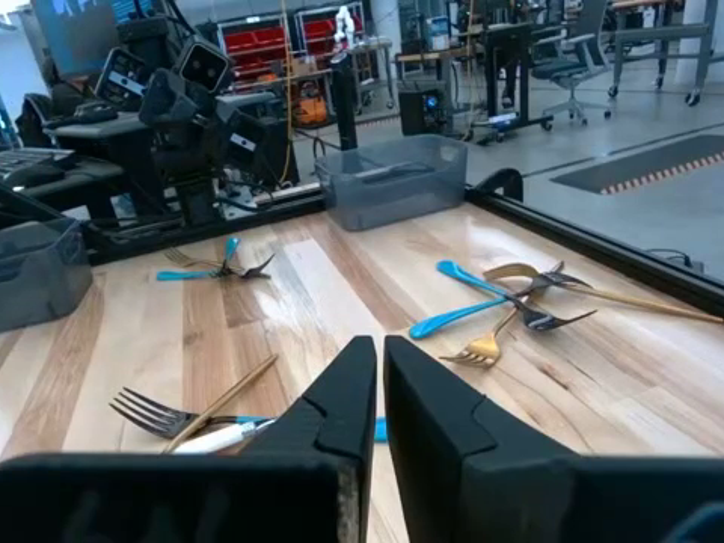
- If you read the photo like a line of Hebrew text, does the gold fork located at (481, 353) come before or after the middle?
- before
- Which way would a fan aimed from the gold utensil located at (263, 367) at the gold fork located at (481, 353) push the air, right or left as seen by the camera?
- right
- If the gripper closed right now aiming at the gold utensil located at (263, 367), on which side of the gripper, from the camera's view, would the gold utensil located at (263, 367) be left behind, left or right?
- left
